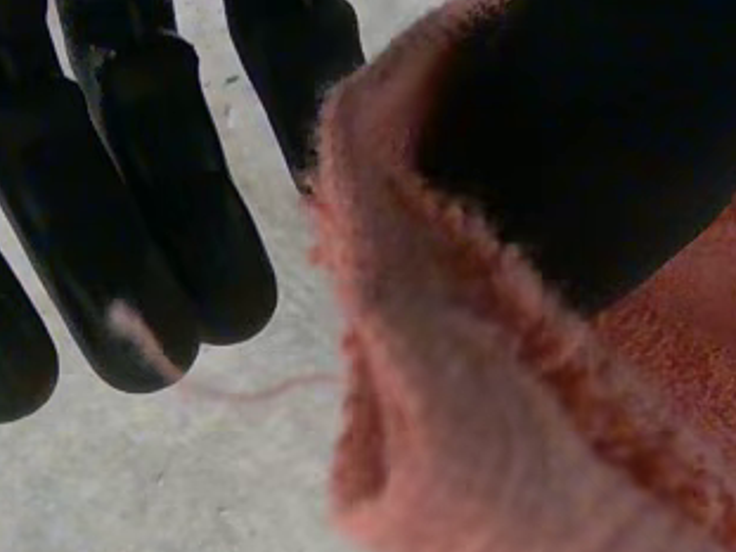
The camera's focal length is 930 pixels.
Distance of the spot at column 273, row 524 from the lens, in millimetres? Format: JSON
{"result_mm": 673}
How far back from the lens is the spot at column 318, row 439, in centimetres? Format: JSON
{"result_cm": 69.0}
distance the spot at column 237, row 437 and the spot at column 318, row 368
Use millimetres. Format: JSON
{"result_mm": 80}
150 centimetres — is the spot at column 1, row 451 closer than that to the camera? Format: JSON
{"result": true}
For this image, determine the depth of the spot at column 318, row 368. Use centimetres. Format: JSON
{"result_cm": 69.8}
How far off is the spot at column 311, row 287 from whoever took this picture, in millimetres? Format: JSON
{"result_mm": 704}
